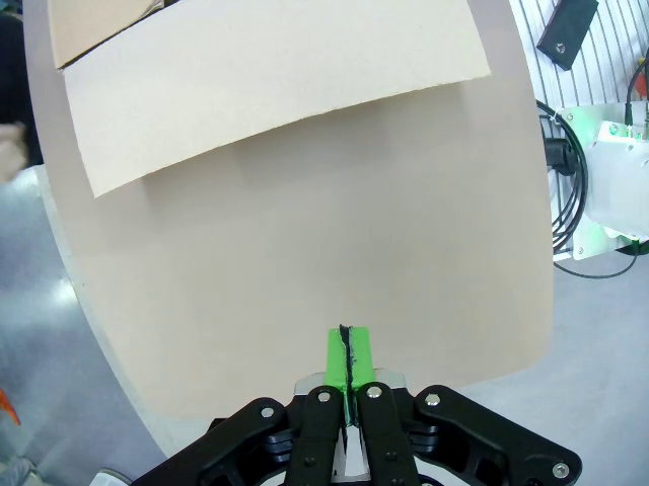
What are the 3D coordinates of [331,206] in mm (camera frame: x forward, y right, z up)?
(369, 9, 42)

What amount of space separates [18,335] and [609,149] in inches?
108.97

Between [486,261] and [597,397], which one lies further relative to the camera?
[597,397]

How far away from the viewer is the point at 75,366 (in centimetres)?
169.0

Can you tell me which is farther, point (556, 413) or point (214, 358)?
point (556, 413)

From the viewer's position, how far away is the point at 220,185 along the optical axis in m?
0.37

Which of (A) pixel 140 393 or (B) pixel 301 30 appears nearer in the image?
(B) pixel 301 30

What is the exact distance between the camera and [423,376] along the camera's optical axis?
42.2 centimetres

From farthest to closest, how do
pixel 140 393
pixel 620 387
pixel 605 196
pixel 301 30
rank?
pixel 620 387 > pixel 140 393 > pixel 605 196 > pixel 301 30

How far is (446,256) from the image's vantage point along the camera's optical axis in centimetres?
37.3

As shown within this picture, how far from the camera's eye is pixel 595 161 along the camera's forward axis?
1.333 feet

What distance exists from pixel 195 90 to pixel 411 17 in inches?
6.40

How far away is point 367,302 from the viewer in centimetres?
39.8

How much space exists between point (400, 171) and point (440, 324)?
179mm

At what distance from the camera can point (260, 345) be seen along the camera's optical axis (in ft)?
1.41

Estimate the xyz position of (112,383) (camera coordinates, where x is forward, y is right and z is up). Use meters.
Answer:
(1.680, -1.144, -0.740)

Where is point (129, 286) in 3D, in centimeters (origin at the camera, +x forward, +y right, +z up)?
(42.5, -24.7, -4.9)

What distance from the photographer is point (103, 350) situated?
160.8 cm

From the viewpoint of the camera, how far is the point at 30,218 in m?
1.42

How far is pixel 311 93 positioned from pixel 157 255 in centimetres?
28.0

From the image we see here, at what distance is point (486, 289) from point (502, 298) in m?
0.03

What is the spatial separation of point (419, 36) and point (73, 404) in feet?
8.46

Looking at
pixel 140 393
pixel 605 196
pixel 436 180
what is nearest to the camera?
pixel 436 180
